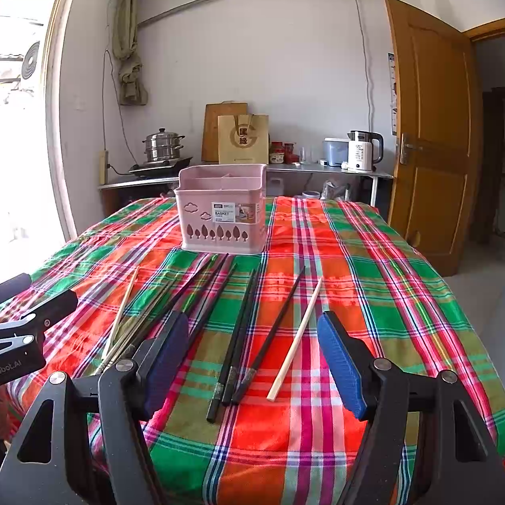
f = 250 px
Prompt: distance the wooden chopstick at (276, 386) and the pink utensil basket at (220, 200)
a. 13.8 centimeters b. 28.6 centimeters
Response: b

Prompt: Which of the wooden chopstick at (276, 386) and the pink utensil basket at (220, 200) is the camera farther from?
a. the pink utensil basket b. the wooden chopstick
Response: a

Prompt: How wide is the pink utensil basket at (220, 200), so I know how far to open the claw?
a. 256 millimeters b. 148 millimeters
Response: b

